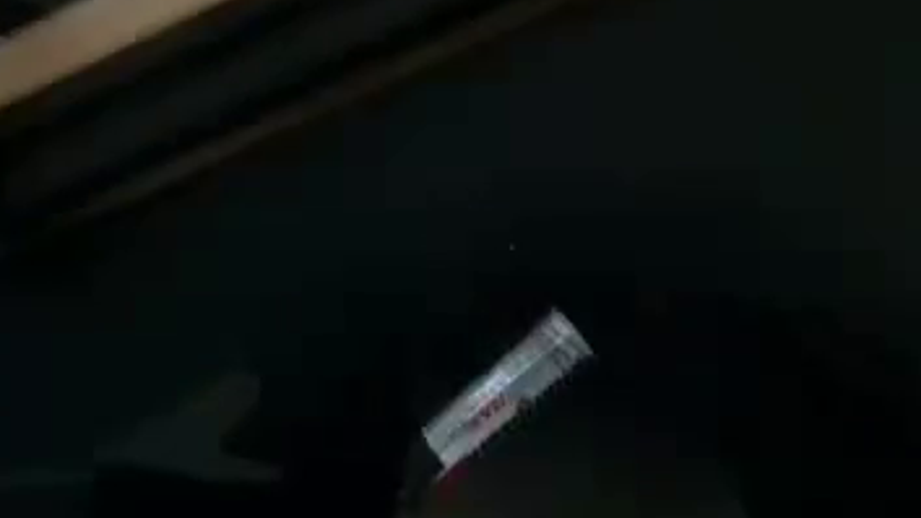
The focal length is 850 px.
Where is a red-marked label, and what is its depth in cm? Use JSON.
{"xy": [508, 389], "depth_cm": 15.7}
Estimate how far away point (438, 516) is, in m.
0.157
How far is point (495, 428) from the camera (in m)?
0.157
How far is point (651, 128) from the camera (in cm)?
16.0
